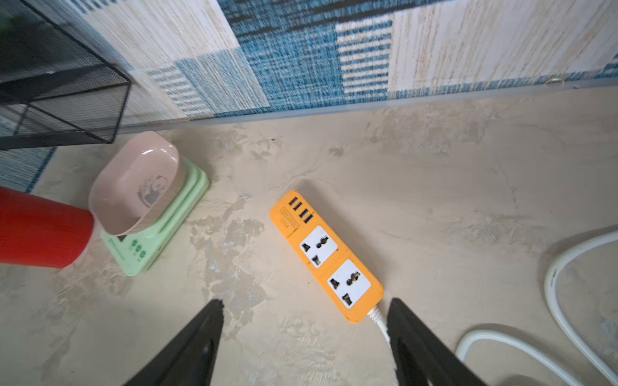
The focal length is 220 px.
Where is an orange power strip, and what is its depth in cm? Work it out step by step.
Location: (352, 287)
Endpoints: (277, 203), (371, 309)
Span in pixels = sqrt((371 - 277)^2 + (309 - 203)^2) = 142 px
Real span: about 15.9 cm
Depth = focal length * real span / span in pixels = 220 * 15.9 / 142 = 24.6 cm
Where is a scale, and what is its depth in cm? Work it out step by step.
Location: (136, 250)
Endpoints: (114, 258), (206, 176)
Span in pixels = sqrt((206 - 114)^2 + (258 - 176)^2) = 123 px
Real span: about 19.0 cm
Depth = focal length * real span / span in pixels = 220 * 19.0 / 123 = 34.0 cm
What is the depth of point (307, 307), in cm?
26.5
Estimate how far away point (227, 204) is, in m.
0.354
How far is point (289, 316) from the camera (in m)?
0.267
